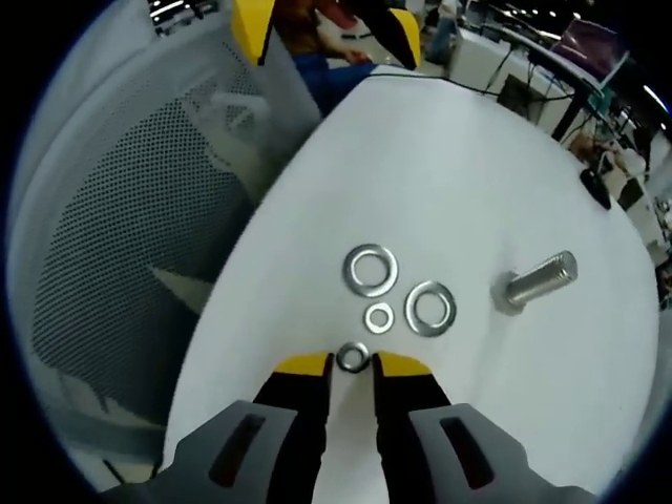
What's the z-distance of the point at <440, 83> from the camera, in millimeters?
approx. 273mm

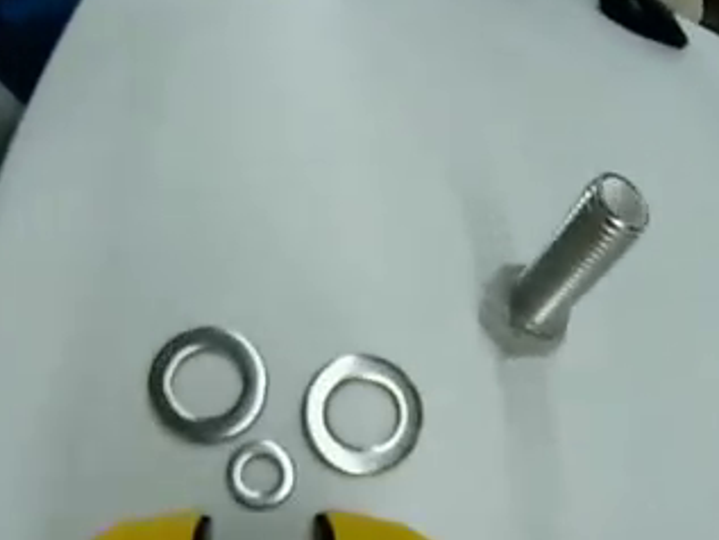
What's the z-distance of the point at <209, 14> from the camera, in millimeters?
approx. 244mm

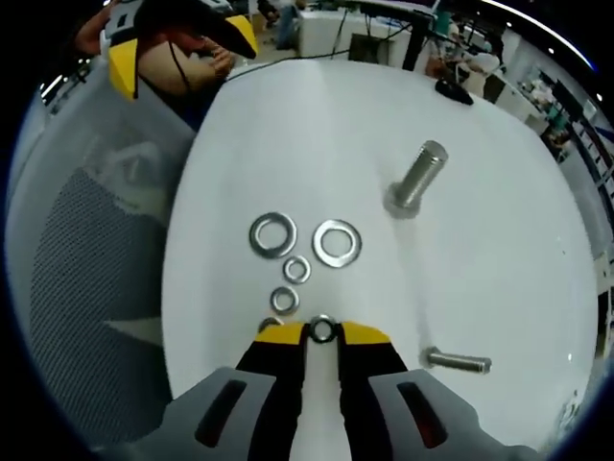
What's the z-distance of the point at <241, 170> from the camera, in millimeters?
approx. 173mm

